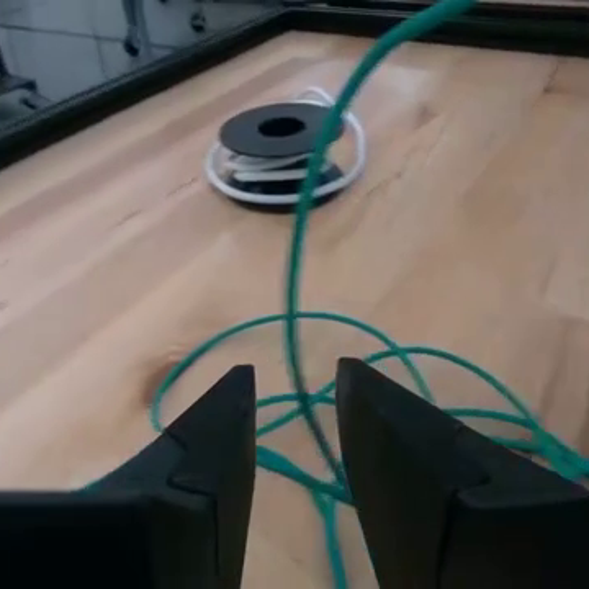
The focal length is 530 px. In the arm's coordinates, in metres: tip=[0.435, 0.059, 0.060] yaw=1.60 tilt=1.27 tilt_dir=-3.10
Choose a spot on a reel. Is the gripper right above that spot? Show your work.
Reel: at (260, 154)
Going straight down, the gripper lands at: (294, 546)
Offset right in the image ≈ -0.006 m
Offset up in the image ≈ 0.178 m
Image right, in the arm's axes = (cos(yaw), sin(yaw)) = (cos(1.60), sin(1.60)) = (-0.029, 1.000)
Image up, in the arm's axes = (-sin(yaw), cos(yaw)) = (-1.000, -0.029)
Move = offset right × image right + offset up × image up = -0.006 × (-0.029, 1.000) + 0.178 × (-1.000, -0.029) = (-0.178, -0.011) m
Target = tip + move = (0.435, 0.059) + (-0.178, -0.011) = (0.257, 0.048) m
Length of the move = √((-0.178)² + (-0.011)²) = 0.178 m
Lined up (within 0.02 m)? 0.178 ≥ 0.02, so no
